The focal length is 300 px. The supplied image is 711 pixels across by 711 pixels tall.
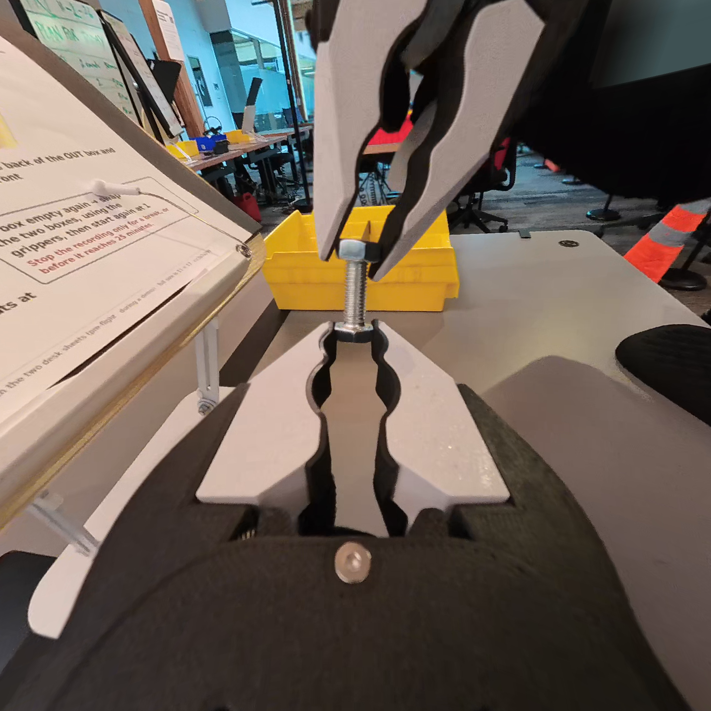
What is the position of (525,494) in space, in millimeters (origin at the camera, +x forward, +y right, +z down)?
(63, 36, 29)

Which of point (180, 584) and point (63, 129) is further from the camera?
point (63, 129)

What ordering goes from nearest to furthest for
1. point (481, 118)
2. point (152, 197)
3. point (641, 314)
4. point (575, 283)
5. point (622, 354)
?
point (481, 118) < point (152, 197) < point (622, 354) < point (641, 314) < point (575, 283)

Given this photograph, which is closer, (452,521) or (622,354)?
(452,521)

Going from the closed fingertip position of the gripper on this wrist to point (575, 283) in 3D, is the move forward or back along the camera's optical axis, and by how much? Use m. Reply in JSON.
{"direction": "forward", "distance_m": 0.329}

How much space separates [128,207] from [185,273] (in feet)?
0.199

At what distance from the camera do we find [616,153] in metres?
0.224

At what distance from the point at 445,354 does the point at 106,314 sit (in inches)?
13.11

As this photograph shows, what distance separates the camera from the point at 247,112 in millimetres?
2925

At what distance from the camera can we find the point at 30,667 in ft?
0.622

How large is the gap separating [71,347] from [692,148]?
0.401 metres

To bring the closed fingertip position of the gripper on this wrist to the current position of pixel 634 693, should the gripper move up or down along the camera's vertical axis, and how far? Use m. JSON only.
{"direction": "down", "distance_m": 0.058}

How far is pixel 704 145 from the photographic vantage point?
0.208 meters

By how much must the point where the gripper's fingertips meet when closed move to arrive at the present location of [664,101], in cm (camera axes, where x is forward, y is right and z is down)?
(4.3, 20.1, -15.0)

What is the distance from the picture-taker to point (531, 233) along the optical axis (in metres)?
0.652

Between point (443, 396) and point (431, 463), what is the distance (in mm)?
25

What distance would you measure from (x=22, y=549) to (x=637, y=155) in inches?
22.68

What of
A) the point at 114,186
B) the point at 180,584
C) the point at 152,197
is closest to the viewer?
the point at 180,584

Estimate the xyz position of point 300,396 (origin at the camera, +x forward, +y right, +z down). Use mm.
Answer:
(89, -16, 12)

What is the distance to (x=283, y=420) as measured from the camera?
3.20 inches

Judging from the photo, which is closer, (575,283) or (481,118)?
(481,118)

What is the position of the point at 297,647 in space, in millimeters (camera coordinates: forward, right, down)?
(41, -8, 40)

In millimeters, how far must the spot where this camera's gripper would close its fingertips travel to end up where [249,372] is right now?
277

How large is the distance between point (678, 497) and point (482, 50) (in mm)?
325

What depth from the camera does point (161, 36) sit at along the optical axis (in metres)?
3.063

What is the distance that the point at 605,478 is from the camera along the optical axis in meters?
0.248

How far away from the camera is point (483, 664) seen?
3.9cm
